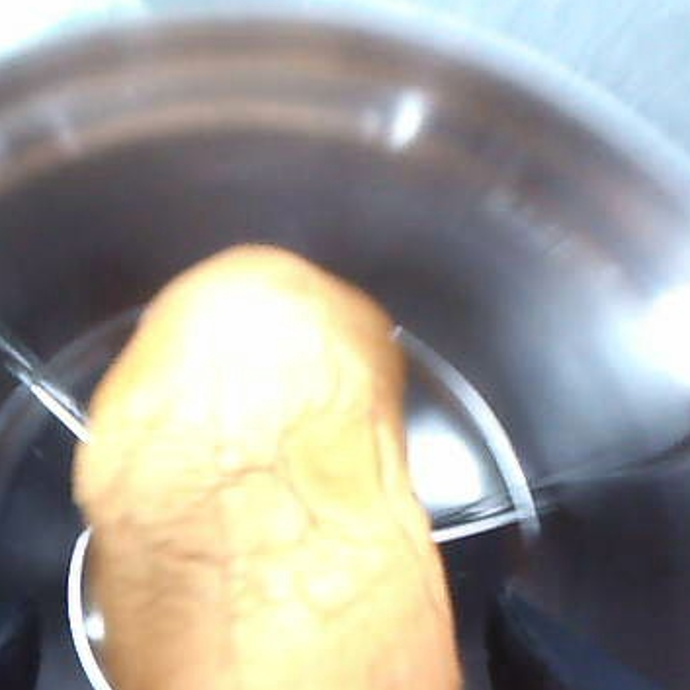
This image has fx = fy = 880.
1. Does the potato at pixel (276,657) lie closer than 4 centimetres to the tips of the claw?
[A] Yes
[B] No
A
